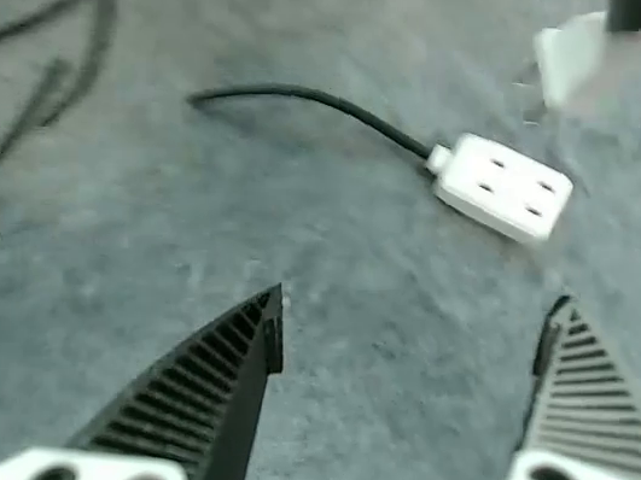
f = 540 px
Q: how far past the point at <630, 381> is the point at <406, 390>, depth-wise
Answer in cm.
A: Roughly 13.9cm.
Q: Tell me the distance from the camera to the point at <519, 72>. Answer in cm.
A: Roughly 25.0cm.
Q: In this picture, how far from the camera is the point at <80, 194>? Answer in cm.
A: Roughly 26.1cm.
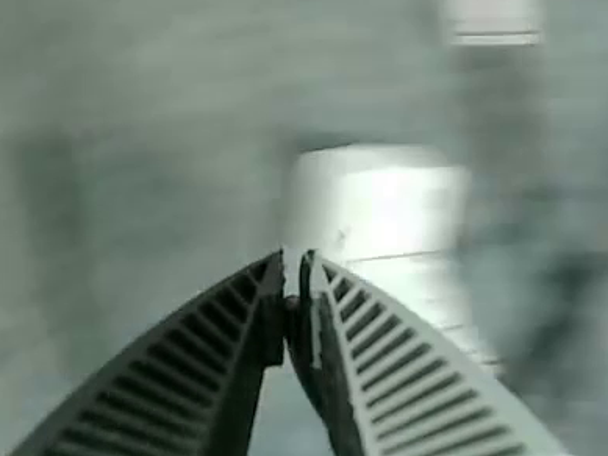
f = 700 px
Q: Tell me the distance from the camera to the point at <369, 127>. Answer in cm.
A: Roughly 20.9cm.
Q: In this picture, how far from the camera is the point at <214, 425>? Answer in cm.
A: Roughly 9.4cm.
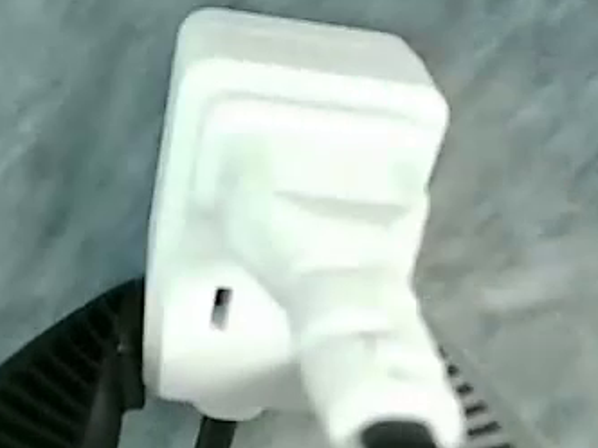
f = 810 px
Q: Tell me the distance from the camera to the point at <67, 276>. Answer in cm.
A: Roughly 11.5cm.
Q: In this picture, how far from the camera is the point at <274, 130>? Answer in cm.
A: Roughly 9.0cm.
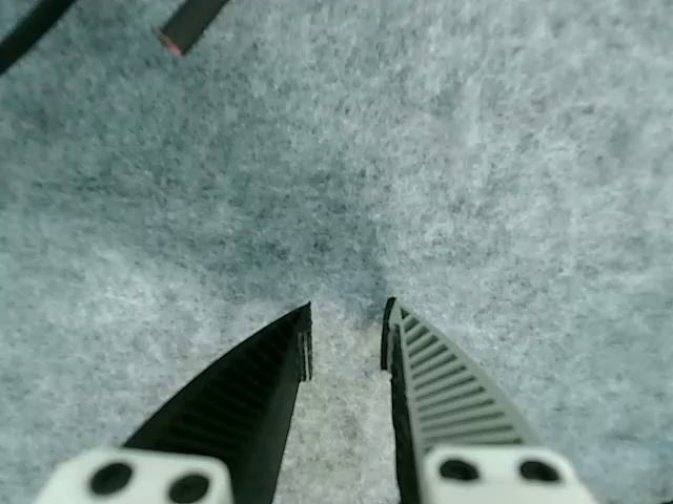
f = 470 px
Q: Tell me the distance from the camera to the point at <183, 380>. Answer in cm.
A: Roughly 13.9cm.
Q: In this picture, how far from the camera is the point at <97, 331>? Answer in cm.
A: Roughly 13.2cm.
